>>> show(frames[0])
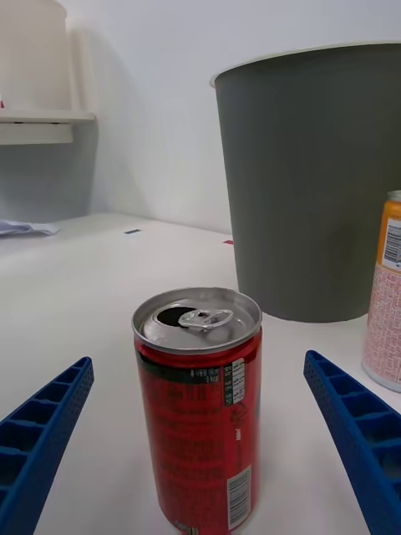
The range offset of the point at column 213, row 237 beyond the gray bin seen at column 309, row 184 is 358 millimetres.
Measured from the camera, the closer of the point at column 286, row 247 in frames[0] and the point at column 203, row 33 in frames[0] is the point at column 286, row 247 in frames[0].
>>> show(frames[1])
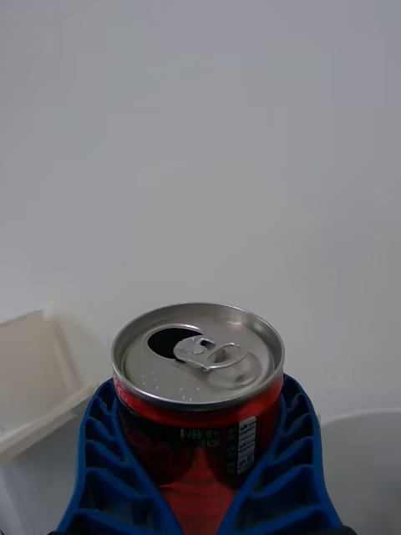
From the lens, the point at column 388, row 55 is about 319 millimetres away.
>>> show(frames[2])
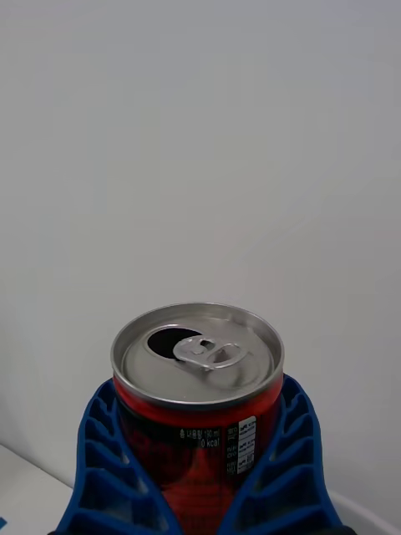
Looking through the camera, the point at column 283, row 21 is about 221 millimetres away.
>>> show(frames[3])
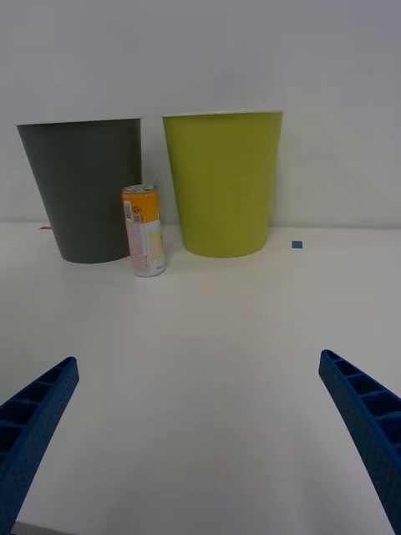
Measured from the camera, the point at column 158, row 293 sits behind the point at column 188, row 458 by 223 millimetres.
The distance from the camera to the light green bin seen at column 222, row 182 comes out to 500 millimetres.
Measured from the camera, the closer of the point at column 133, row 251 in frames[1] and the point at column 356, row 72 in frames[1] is the point at column 356, row 72 in frames[1].
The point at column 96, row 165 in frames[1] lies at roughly 605 millimetres from the camera.
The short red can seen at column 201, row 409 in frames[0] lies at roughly 117 millimetres from the camera.
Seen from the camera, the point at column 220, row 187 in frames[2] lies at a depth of 263 millimetres.
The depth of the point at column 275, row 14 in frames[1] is 368 millimetres.
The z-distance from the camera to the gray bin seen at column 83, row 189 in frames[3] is 504 millimetres.
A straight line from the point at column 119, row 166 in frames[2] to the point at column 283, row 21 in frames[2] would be 179 millimetres long.
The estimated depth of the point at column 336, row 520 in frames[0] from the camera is 152 millimetres.
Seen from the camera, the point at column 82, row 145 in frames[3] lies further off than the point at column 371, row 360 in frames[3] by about 151 millimetres.
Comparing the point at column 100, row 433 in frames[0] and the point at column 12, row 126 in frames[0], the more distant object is the point at column 12, row 126 in frames[0].
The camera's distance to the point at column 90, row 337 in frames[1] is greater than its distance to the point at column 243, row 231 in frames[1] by 314 millimetres.
